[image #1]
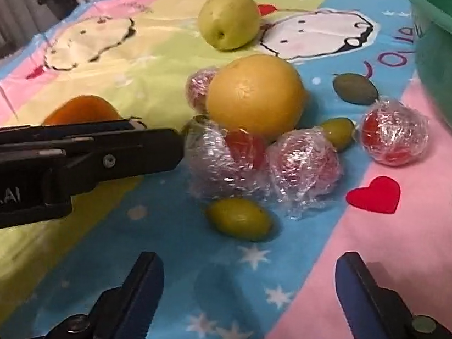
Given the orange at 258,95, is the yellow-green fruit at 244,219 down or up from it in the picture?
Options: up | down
down
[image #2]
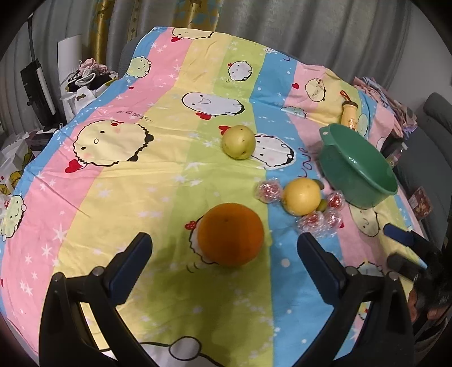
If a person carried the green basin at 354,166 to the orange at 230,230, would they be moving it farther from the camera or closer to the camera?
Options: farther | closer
closer
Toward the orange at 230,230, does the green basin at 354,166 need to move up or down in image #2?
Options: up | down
down
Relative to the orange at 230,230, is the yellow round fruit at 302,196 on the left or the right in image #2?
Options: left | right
right
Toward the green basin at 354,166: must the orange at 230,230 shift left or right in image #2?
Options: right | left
right
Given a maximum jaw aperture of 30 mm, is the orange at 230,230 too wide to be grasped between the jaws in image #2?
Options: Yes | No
Yes
